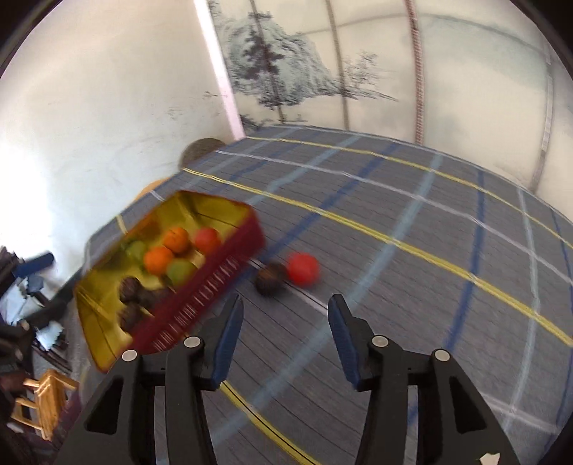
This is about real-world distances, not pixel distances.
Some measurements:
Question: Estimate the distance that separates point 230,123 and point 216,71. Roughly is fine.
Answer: 20 inches

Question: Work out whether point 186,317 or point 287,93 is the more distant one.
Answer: point 287,93

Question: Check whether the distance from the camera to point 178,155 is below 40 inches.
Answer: nope

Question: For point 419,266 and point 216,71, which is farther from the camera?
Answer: point 216,71

